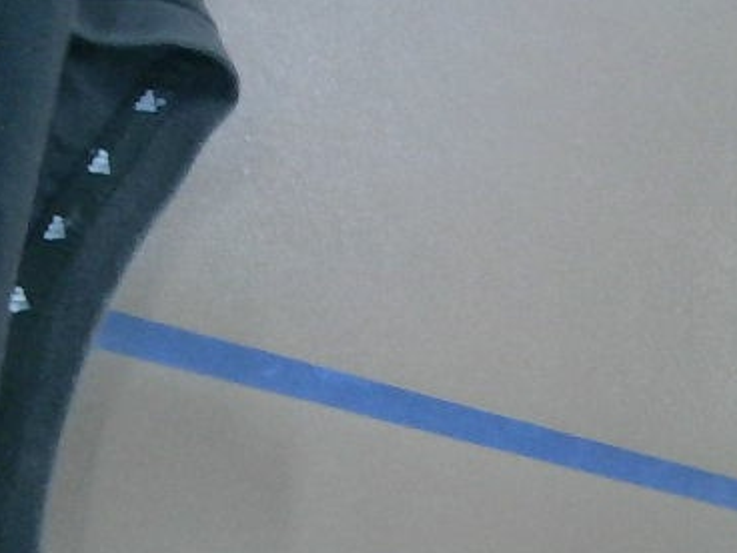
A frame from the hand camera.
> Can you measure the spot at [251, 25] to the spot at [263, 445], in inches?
4.5 in
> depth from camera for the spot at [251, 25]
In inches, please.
10.1 in
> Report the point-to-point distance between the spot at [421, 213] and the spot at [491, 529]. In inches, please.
3.6 in
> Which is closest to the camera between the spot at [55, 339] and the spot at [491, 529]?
The spot at [55, 339]
